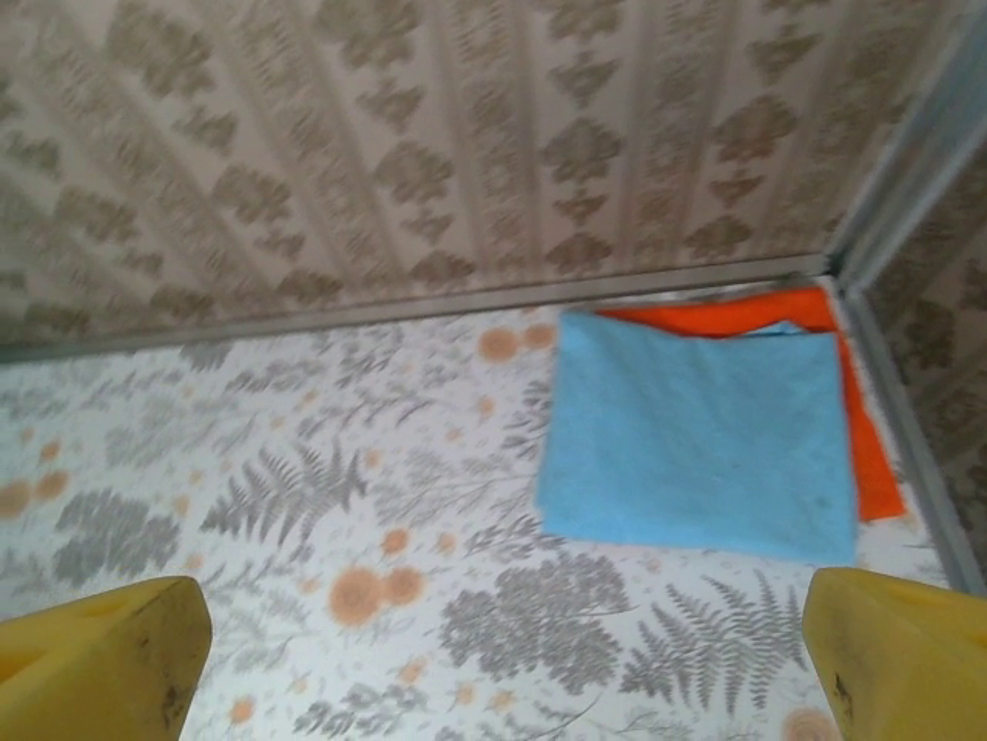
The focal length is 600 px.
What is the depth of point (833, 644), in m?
0.087
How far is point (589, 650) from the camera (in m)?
0.471
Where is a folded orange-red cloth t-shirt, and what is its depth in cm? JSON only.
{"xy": [873, 463], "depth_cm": 49.1}
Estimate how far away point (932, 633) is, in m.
0.068
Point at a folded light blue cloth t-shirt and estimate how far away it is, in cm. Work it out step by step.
Pixel: (694, 433)
Endpoints: (551, 417), (848, 449)
Size in pixels = √((848 − 551)² + (449 − 417)²) = 299 px
Physical size ≈ 24.0 cm
Depth = focal length × physical size / size in pixels = 600 × 24.0 / 299 = 48.2 cm
